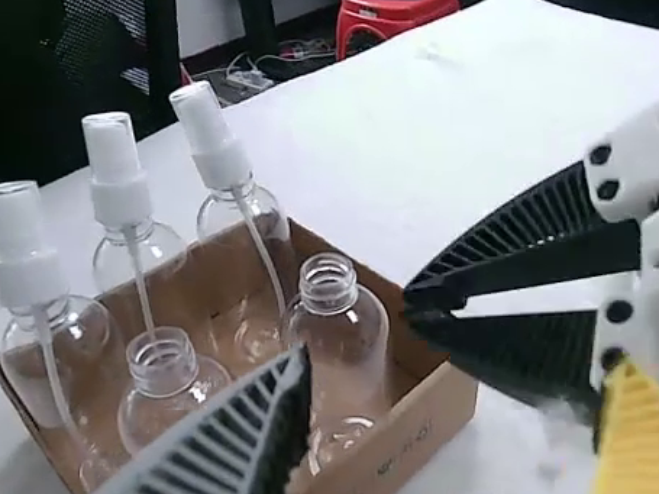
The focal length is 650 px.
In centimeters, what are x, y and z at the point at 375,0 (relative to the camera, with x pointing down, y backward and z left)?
(-76.5, -200.5, -14.4)

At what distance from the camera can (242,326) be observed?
360 mm

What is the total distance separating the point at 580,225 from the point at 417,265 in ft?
0.820

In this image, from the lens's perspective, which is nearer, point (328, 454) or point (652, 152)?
point (652, 152)

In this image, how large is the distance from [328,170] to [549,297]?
0.662ft

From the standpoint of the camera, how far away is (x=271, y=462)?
9.5cm

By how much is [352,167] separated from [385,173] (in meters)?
0.027

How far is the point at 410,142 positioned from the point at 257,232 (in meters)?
0.251

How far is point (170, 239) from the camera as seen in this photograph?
287 mm

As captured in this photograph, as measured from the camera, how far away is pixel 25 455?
1.050ft

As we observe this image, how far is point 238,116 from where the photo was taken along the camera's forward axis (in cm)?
58.1

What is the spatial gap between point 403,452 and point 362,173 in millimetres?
259

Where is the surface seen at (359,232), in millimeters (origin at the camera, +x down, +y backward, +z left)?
(-10, -434, -20)

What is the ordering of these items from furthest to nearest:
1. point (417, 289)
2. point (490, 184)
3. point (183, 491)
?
1. point (490, 184)
2. point (417, 289)
3. point (183, 491)

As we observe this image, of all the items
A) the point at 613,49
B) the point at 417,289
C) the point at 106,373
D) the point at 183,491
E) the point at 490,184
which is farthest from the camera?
the point at 613,49

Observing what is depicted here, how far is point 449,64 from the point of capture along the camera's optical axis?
2.057ft

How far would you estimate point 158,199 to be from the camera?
482 millimetres

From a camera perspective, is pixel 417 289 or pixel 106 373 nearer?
pixel 417 289

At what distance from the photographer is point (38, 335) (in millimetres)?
235

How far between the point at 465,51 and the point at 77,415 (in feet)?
1.705

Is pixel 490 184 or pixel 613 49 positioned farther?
pixel 613 49

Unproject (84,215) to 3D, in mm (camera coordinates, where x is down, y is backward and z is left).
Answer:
(-23, -472, 173)

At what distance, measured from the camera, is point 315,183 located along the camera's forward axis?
48.6 cm
